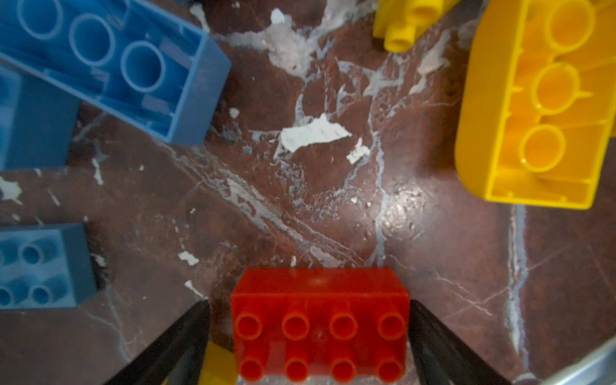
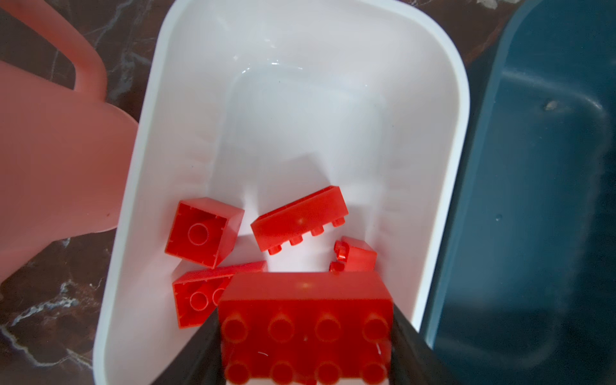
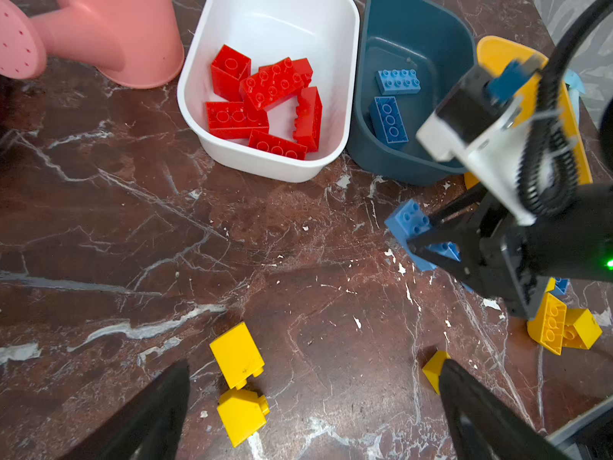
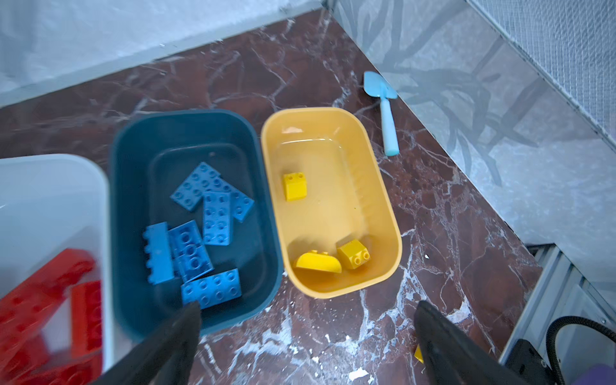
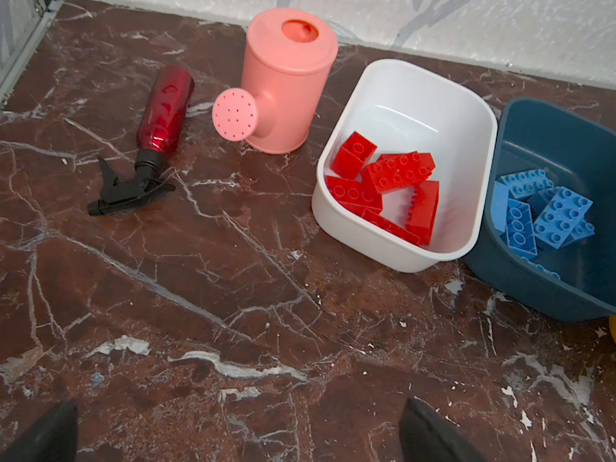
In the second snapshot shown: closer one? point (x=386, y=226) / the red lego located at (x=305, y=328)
the red lego located at (x=305, y=328)

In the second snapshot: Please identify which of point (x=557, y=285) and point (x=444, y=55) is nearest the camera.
point (x=444, y=55)

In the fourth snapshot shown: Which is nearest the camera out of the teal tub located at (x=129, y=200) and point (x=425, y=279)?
the teal tub located at (x=129, y=200)

